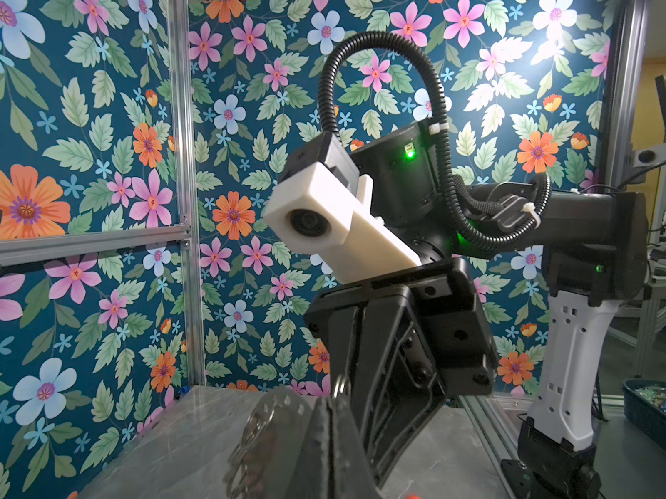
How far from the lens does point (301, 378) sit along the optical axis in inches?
31.16

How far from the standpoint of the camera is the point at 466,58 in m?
0.647

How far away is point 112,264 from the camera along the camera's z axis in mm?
552

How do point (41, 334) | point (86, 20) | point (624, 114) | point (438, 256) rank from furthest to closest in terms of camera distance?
point (624, 114), point (86, 20), point (41, 334), point (438, 256)

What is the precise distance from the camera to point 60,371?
0.460 metres

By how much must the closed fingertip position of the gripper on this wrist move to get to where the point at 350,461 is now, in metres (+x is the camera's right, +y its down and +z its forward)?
(0.005, -0.005, -0.028)

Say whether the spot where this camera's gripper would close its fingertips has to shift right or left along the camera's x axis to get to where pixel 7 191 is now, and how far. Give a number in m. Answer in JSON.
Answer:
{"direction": "left", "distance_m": 0.449}

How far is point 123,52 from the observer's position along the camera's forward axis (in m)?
0.564

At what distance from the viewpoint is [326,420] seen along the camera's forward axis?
7.9 centimetres

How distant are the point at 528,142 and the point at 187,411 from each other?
99.7 centimetres

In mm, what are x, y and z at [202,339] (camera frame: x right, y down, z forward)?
(-375, 241, 799)

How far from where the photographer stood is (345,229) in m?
0.137

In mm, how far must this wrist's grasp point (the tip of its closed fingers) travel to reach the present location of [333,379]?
42

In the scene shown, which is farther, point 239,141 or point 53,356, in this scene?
point 239,141

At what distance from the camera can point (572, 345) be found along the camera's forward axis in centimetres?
37.8

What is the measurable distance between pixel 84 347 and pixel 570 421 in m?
0.783

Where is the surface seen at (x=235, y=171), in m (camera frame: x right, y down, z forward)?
(-0.259, -0.192, 0.742)

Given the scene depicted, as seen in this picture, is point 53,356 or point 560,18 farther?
point 560,18

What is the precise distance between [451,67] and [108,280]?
33.55 inches

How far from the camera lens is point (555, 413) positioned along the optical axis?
390 mm

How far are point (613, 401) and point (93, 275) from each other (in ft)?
3.912

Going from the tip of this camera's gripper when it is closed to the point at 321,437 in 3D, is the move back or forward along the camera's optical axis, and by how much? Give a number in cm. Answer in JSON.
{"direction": "back", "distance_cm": 2.1}

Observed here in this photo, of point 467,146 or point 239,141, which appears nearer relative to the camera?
point 467,146

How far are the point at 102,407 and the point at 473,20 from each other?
3.561 feet

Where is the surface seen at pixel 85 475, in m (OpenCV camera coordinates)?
(-0.444, 0.382, 0.496)

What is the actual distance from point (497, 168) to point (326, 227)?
68.3 centimetres

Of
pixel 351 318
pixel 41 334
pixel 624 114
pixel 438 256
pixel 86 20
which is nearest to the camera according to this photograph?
pixel 351 318
